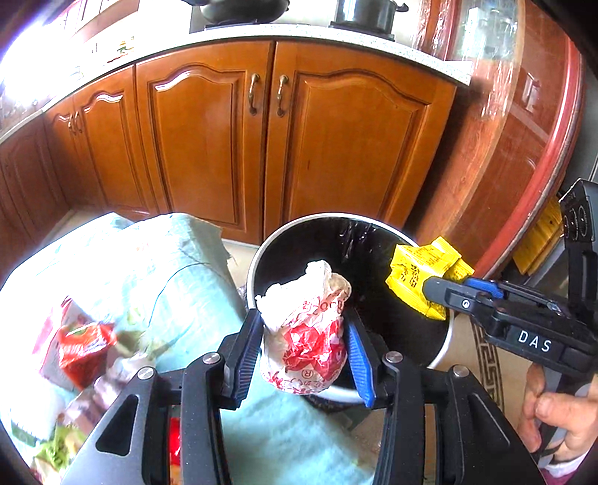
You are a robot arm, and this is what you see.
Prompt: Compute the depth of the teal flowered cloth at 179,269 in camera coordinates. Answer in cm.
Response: 21.4 centimetres

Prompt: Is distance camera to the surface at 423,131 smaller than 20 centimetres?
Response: Nope

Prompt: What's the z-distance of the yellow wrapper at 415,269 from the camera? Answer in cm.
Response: 16.0 centimetres

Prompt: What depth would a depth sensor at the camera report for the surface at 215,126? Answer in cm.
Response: 53.6 centimetres

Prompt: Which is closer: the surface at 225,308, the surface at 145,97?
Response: The surface at 225,308

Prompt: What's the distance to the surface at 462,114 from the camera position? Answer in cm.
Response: 44.5 centimetres

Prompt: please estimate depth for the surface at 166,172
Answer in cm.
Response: 66.5 centimetres

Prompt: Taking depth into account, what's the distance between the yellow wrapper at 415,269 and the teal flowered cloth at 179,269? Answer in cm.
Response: 21.9 centimetres

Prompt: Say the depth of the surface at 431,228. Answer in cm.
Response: 64.5 centimetres

